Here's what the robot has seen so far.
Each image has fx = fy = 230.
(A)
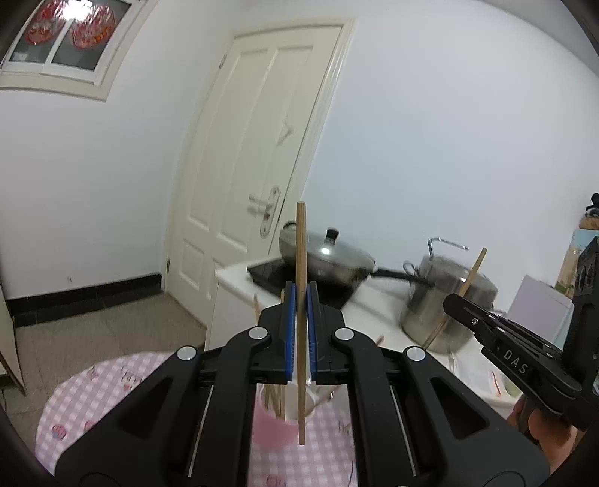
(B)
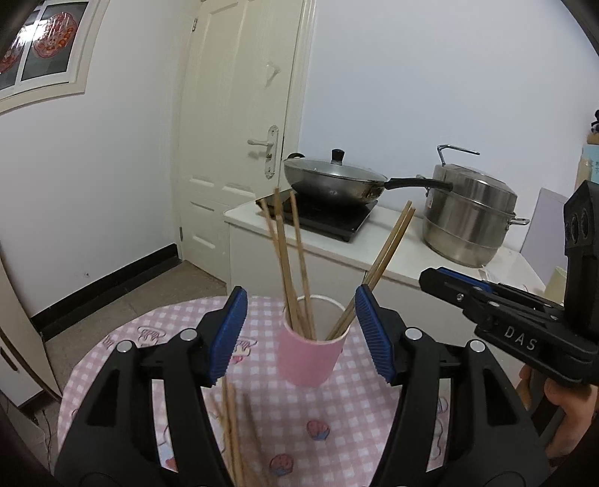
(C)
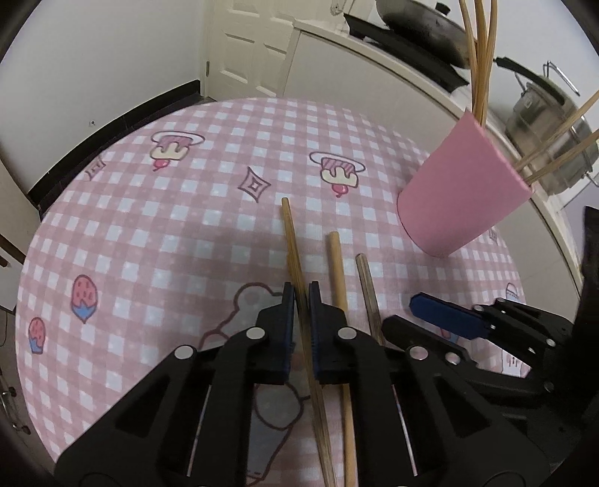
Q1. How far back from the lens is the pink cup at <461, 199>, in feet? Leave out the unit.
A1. 0.4

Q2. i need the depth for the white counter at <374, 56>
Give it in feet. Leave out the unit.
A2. 1.0

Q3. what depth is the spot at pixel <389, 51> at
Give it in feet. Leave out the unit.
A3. 1.1

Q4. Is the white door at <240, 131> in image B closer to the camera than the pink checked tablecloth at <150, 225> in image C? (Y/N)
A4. N

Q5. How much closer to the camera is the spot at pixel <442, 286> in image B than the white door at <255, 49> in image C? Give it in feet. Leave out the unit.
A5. 2.5

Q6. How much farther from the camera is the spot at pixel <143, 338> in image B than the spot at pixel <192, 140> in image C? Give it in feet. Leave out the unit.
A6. 0.3

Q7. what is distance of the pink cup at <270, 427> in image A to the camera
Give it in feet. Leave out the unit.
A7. 0.7

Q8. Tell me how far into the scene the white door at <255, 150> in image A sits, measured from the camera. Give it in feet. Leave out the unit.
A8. 3.7

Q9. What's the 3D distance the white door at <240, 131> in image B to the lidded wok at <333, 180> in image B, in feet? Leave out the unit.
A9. 2.5

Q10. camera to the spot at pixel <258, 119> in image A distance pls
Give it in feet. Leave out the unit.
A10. 3.7

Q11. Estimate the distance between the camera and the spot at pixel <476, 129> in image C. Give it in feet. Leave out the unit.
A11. 0.4

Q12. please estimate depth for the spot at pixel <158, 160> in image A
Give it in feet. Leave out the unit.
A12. 4.2

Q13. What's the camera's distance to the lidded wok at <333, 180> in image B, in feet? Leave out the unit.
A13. 1.8

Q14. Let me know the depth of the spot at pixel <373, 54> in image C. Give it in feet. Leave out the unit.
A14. 1.0

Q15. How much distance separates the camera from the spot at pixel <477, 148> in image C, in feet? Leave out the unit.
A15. 0.4

